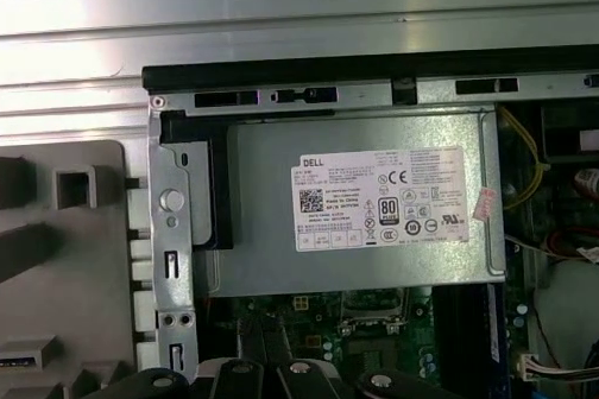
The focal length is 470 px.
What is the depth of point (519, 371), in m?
0.323
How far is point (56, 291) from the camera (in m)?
0.360
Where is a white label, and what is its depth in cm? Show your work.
Location: (367, 198)
Endpoints: (294, 203), (465, 193)
Span in pixels = sqrt((465 - 294)^2 + (203 - 193)^2) = 171 px
Actual span ≈ 7.6 cm
Depth = focal length * actual span / span in pixels = 470 * 7.6 / 171 = 20.9 cm
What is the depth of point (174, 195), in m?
0.196
